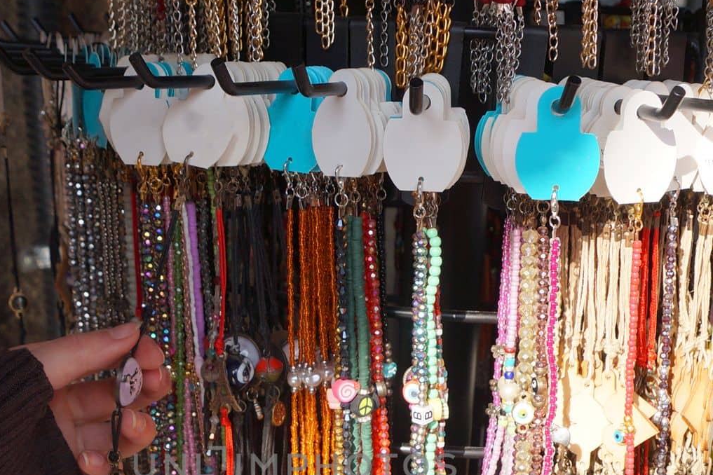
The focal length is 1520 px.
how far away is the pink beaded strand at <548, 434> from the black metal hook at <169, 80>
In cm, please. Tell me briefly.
~26.2 cm

